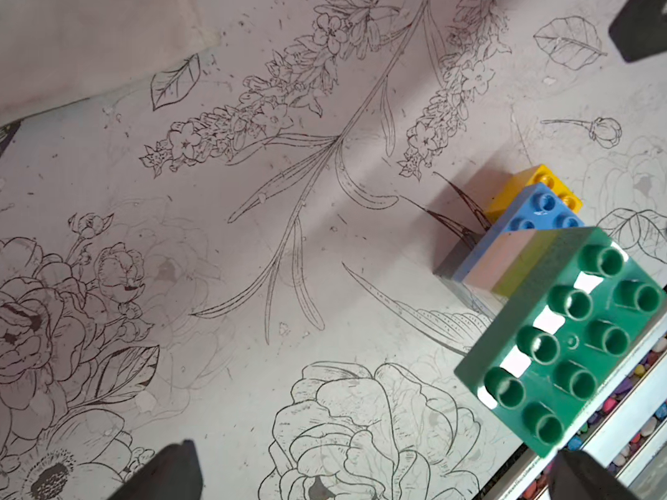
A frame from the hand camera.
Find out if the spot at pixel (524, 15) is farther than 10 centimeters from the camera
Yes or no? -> yes
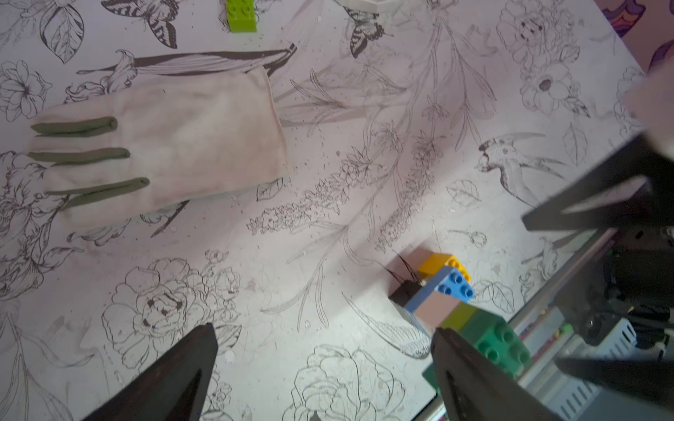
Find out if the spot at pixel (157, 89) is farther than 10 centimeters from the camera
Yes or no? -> yes
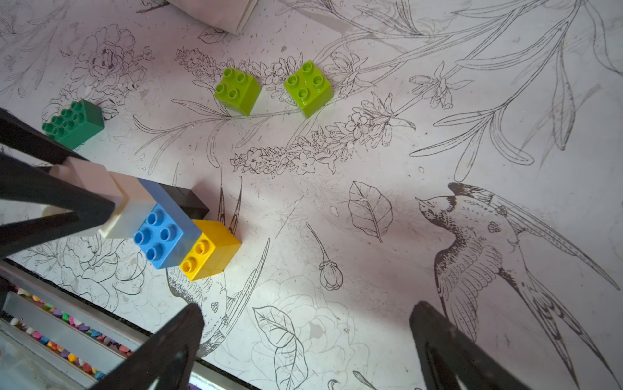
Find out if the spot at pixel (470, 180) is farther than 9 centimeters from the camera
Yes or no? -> yes
